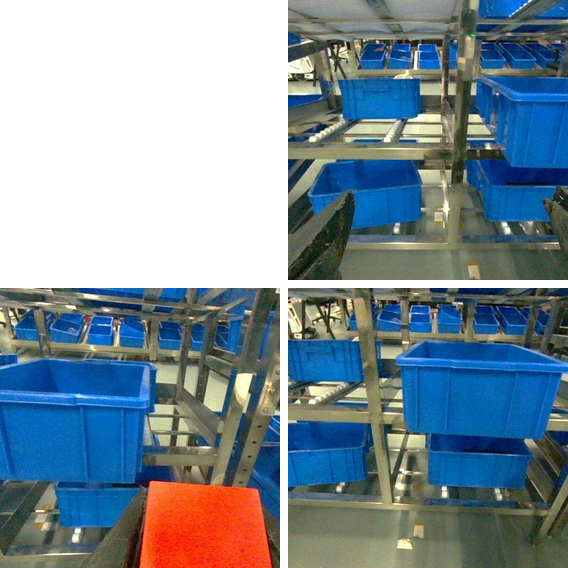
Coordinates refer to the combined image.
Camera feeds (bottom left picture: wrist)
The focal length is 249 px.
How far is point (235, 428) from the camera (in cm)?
61.5
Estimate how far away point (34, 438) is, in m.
0.41
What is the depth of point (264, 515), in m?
0.07
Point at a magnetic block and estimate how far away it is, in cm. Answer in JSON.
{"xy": [205, 541], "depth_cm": 6.8}
